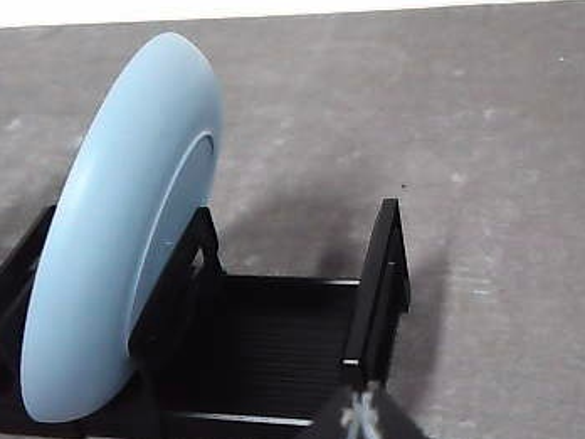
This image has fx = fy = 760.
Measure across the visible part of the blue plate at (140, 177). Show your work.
Physical size: about 18.0 cm
Edges: (38, 418), (196, 49)
Size in pixels = sqrt((196 - 38)^2 + (418 - 49)^2) = 401 px
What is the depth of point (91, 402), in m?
0.356
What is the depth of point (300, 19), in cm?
76.7
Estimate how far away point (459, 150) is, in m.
0.565
